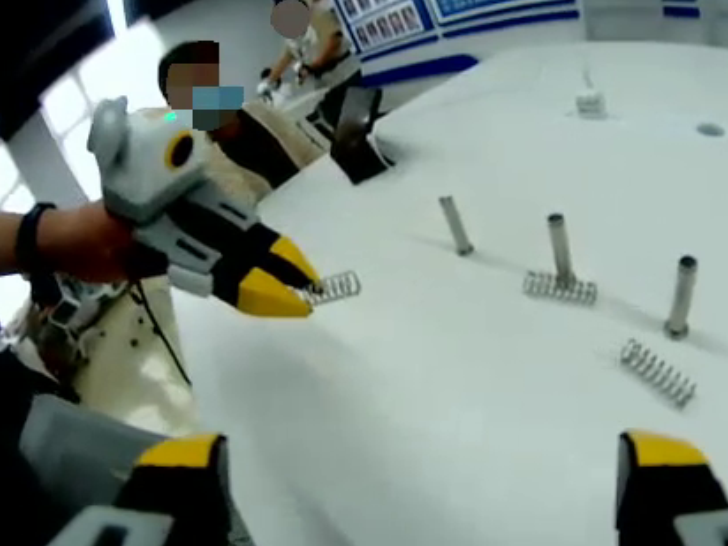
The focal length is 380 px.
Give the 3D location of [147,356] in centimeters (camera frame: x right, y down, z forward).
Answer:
(-153.6, 57.3, 224.2)

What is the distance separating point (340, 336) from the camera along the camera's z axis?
31.3 centimetres

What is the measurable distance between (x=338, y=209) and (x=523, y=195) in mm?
262

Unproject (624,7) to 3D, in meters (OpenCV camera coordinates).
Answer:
(1.181, -1.293, 1.100)

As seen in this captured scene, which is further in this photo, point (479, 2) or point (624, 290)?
point (479, 2)

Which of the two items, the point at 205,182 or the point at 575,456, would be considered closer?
the point at 575,456

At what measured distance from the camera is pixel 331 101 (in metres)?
2.103

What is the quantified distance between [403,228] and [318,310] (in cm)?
12.6

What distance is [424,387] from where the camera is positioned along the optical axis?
234mm

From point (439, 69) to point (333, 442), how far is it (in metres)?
3.121

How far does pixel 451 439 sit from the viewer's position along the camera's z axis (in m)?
0.198

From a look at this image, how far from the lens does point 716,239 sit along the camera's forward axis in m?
0.185

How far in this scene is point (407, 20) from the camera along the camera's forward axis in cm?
253.3

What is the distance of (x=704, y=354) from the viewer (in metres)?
0.143

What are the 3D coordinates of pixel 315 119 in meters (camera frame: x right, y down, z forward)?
(-0.318, -0.921, 2.106)

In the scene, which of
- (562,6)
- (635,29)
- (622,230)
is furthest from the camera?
(562,6)

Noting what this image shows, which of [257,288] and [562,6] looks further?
[562,6]

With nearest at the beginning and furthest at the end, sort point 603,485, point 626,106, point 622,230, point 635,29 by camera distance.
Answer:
1. point 603,485
2. point 622,230
3. point 626,106
4. point 635,29

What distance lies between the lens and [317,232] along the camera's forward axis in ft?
1.618

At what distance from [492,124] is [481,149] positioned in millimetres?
90

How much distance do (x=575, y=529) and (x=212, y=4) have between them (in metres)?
4.984

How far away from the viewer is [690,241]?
200 millimetres

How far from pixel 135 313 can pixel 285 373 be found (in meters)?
3.369
